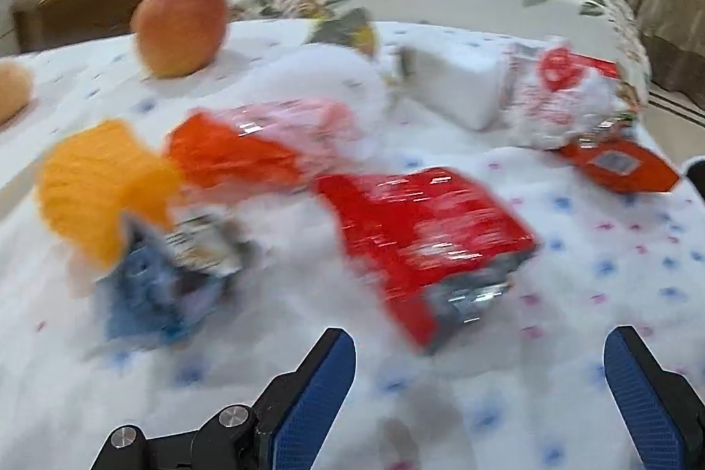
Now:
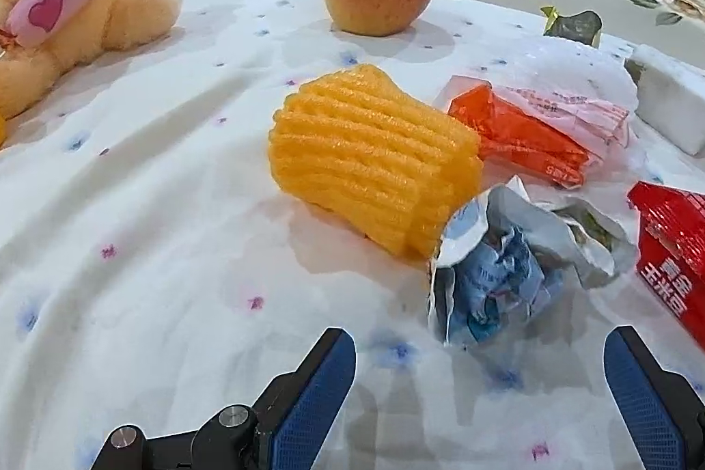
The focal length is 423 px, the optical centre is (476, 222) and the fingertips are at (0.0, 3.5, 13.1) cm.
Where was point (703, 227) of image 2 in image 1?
[370, 208]
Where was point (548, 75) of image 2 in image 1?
[278, 86]
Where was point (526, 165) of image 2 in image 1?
[250, 177]
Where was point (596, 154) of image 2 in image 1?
[310, 153]
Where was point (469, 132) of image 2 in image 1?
[159, 162]
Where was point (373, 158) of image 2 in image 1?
[80, 202]
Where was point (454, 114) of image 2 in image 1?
[173, 146]
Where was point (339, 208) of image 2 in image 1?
[80, 244]
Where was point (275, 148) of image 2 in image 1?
[45, 204]
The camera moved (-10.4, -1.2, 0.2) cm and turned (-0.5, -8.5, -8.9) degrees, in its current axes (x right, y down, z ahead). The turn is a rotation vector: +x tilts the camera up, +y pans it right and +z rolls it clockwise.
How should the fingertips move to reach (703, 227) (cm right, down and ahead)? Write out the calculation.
In image 1: (370, 208)
Lens distortion: too large to triangulate
Depth by eye ≈ 15.2 cm
Right of the camera ≈ 9.1 cm
Down from the camera ≈ 0.2 cm
From the fingertips = (right, down, depth) - fingertips = (9.1, 0.2, 15.2) - (0.0, 3.5, 13.1) = (9.1, -3.3, 2.1) cm
Between the fingers? no
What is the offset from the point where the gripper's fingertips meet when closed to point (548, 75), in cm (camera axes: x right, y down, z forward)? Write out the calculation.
In image 1: (278, 86)
Lens distortion: too large to triangulate
Depth by eye ≈ 21.5 cm
Right of the camera ≈ 3.9 cm
Down from the camera ≈ -7.9 cm
From the fingertips = (right, down, depth) - fingertips = (3.9, -7.9, 21.5) - (0.0, 3.5, 13.1) = (3.9, -11.4, 8.4) cm
Between the fingers? no
